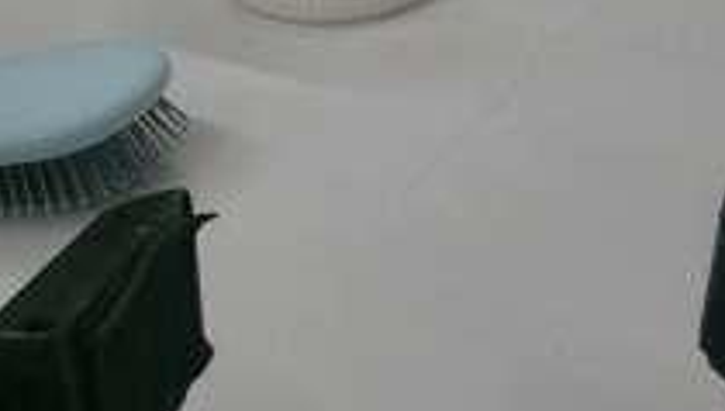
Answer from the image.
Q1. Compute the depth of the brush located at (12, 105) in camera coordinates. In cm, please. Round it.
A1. 27

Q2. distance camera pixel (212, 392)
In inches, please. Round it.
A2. 8

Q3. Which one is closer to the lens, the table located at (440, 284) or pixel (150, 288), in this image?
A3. pixel (150, 288)

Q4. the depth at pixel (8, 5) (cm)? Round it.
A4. 46

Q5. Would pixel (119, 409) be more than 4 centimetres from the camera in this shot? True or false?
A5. True

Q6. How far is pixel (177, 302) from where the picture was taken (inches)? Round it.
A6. 4

